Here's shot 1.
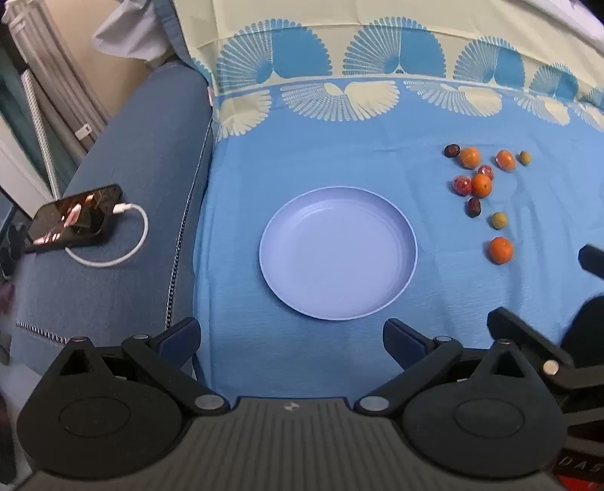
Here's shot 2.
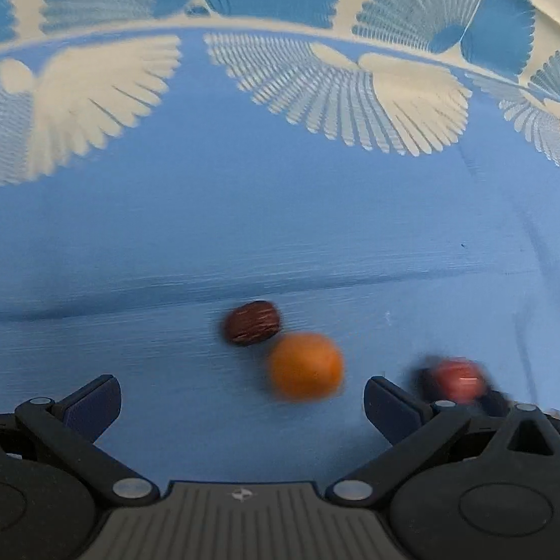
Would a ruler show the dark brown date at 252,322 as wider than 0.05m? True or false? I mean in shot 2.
False
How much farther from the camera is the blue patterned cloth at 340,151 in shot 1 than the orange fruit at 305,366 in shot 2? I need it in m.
0.297m
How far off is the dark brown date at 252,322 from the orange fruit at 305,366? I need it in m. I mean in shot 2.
0.038m
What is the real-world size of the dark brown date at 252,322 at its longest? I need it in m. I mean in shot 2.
0.033m
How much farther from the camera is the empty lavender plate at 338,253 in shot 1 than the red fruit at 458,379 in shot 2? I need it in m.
0.175m
